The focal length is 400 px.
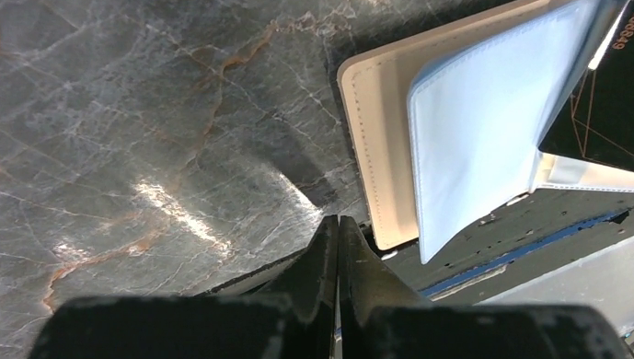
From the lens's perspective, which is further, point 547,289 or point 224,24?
point 547,289

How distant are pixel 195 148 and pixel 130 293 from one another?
8.2 centimetres

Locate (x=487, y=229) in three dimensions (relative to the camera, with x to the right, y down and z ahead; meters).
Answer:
(0.088, 0.026, 0.199)

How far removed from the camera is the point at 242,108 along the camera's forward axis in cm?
11.0

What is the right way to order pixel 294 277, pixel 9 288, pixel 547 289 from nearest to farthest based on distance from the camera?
pixel 294 277 < pixel 9 288 < pixel 547 289

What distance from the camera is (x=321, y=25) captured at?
0.10m

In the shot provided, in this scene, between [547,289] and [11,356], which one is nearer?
[11,356]

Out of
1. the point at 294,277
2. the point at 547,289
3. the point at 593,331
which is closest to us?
the point at 593,331

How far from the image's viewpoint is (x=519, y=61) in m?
0.11

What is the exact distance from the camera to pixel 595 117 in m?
0.13

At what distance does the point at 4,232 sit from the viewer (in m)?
0.12

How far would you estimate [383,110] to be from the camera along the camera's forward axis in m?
0.12

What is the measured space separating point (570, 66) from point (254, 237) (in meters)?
0.12

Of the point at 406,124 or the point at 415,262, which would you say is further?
the point at 415,262

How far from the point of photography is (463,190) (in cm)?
14.9

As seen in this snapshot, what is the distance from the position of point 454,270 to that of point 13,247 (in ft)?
0.66

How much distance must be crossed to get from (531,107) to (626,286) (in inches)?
13.65

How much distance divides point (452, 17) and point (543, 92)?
47 mm

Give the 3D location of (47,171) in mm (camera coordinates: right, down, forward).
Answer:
(-71, -2, 110)

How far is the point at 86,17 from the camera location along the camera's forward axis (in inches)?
3.31

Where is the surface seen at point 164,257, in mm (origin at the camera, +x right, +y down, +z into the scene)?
(-56, 29, 151)

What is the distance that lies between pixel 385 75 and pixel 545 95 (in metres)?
0.06

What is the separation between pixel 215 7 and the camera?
0.09 m
